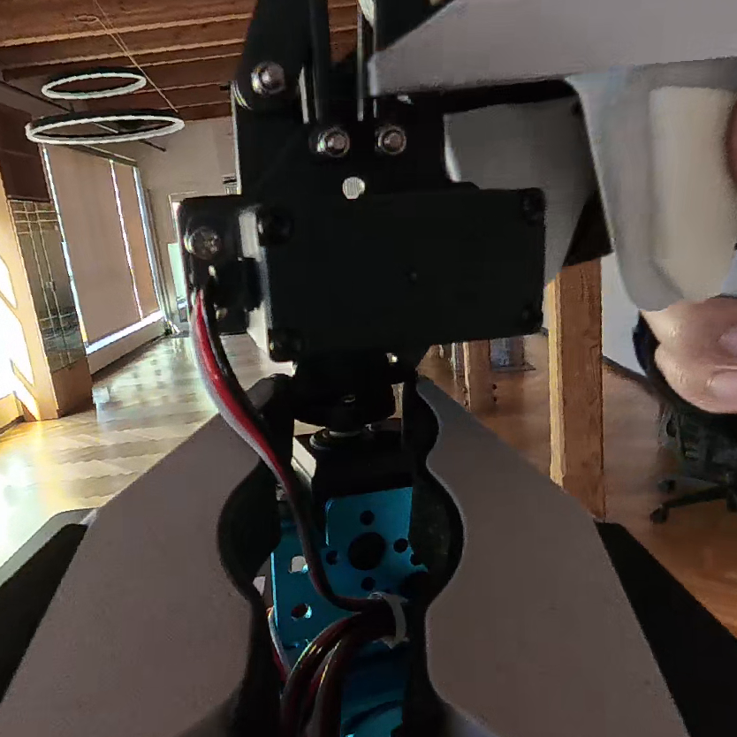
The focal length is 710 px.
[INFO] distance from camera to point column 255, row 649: 7.4 cm
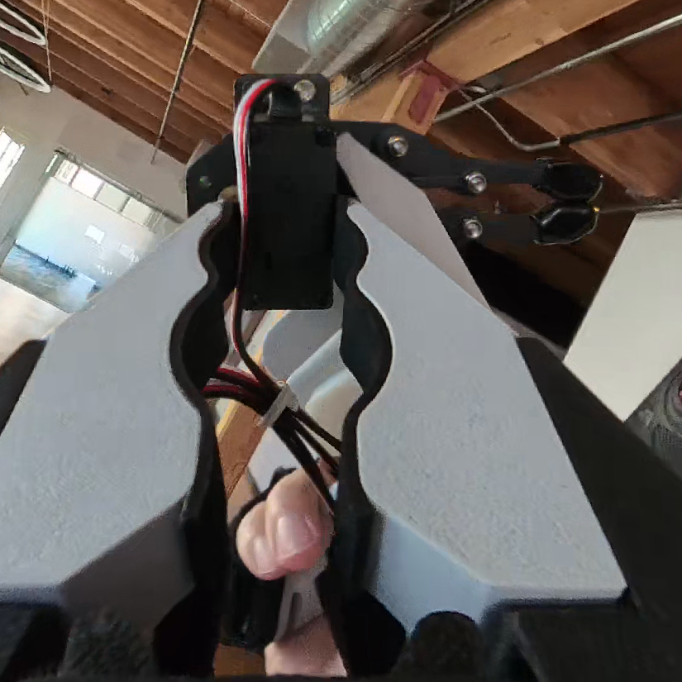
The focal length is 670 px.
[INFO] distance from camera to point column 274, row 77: 13.9 cm
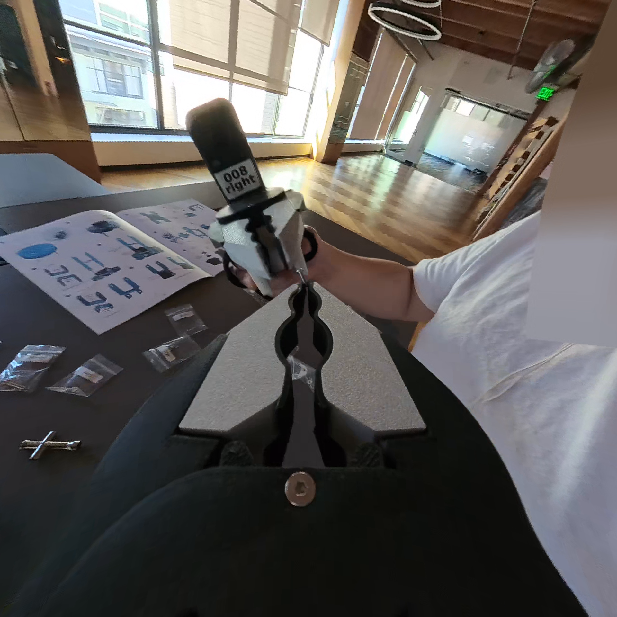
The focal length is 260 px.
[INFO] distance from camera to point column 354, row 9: 464.9 cm
